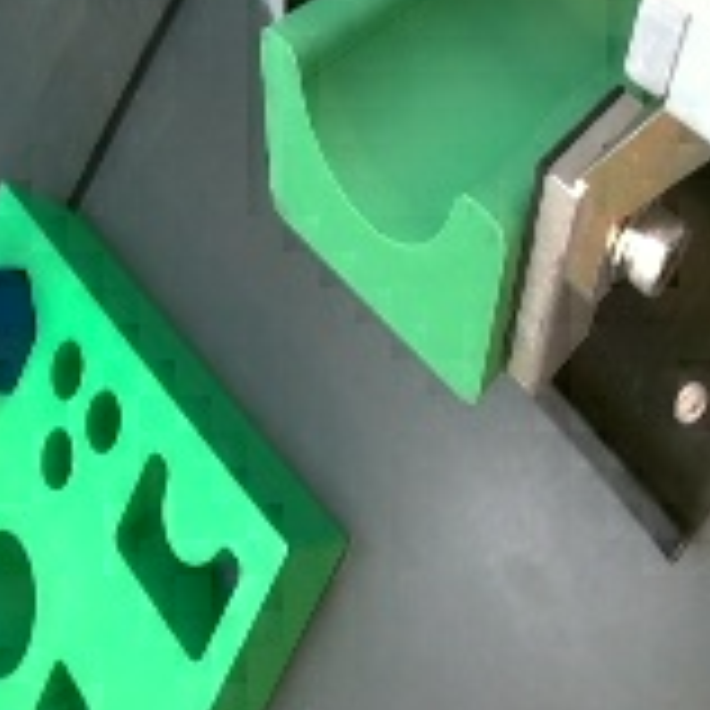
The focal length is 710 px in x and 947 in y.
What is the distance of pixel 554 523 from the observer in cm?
27.3

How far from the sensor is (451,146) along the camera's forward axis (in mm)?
152

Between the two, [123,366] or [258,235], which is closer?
[123,366]

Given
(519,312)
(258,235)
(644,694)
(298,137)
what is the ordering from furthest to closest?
(258,235) > (644,694) > (298,137) > (519,312)

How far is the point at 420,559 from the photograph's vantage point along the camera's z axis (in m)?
0.30

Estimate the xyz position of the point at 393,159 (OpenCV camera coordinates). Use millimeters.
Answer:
(8, -30, 146)

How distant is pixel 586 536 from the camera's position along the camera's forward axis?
0.27 meters

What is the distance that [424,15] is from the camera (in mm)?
155

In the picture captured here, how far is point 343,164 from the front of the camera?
5.56 inches

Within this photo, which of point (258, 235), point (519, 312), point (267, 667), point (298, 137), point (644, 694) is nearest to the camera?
point (519, 312)

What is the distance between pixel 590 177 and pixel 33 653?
1.043 feet

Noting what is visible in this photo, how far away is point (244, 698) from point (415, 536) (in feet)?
0.29

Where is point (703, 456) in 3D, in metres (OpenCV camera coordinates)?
(0.123, 0.027, 0.243)

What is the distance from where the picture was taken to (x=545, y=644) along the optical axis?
27.0cm

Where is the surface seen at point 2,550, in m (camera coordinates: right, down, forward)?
(-0.182, 0.076, 0.366)

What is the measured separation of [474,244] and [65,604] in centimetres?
27.3

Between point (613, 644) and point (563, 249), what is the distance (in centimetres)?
19.3

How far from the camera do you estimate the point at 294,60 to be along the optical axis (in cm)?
13.3

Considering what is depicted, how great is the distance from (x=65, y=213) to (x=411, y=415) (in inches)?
8.65

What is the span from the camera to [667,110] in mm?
98

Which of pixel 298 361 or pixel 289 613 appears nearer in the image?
pixel 289 613

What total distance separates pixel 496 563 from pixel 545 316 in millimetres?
184
